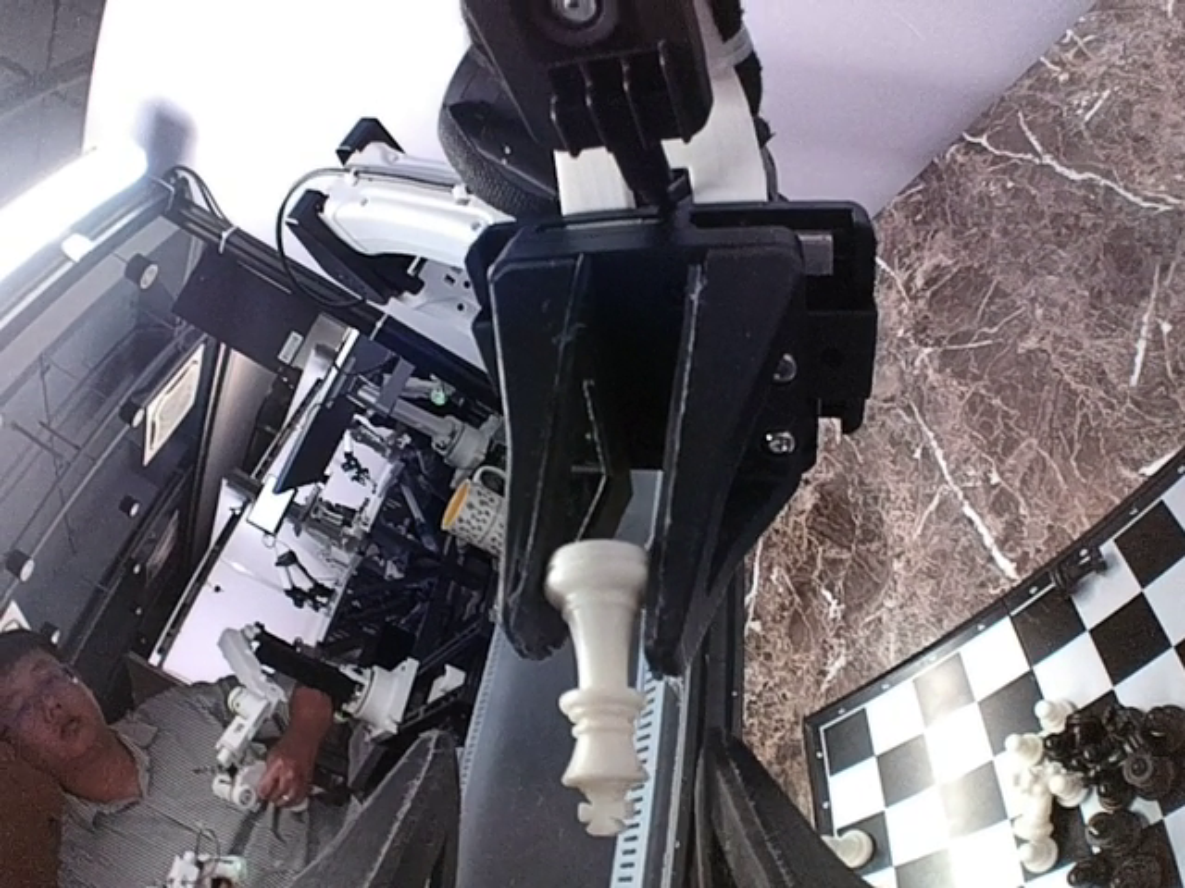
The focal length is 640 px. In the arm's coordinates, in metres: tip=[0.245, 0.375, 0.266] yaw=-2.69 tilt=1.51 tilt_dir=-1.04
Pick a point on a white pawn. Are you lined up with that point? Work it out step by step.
White pawn: pixel (1039, 855)
Where the gripper would land, going straight down: (1049, 869)
Gap right in the image ≈ -0.002 m
Gap up in the image ≈ 0.008 m
Image right, in the arm's axes = (cos(yaw), sin(yaw)) = (cos(-2.69), sin(-2.69)) = (-0.900, -0.436)
Image up, in the arm's axes = (-sin(yaw), cos(yaw)) = (0.436, -0.900)
Move = gap right × image right + gap up × image up = -0.002 × (-0.900, -0.436) + 0.008 × (0.436, -0.900) = (0.005, -0.006) m
Goal = tip + move = (0.245, 0.375) + (0.005, -0.006) = (0.250, 0.369) m
Distance to move = √(0.005² + (-0.006)²) = 0.008 m
Lined up (within 0.02 m)? 0.008 < 0.02, so yes
